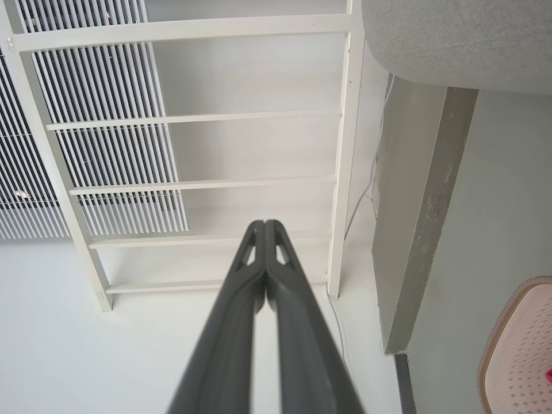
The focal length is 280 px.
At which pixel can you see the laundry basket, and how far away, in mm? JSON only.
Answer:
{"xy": [513, 345], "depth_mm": 432}

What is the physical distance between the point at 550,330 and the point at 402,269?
0.444 meters

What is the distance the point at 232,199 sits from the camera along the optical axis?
111.6 cm

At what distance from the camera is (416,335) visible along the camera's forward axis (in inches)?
36.82

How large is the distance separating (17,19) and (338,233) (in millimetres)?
1053

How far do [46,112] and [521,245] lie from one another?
116.0 centimetres

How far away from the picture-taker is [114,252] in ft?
3.603

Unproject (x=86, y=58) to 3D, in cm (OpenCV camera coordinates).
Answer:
(-50.5, -39.7, 71.3)

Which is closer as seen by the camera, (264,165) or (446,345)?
(446,345)

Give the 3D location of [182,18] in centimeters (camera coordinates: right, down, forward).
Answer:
(-27.2, -55.5, 80.3)

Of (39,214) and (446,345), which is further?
(39,214)

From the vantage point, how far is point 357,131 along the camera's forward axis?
968 mm

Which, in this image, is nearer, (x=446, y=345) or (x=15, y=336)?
(x=446, y=345)

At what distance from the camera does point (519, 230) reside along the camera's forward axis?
1.748 feet

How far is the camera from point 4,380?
0.963 metres

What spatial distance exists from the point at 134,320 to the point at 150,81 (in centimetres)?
86.1

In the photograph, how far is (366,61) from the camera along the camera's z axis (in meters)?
0.863

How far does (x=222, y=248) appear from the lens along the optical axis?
111.6 cm
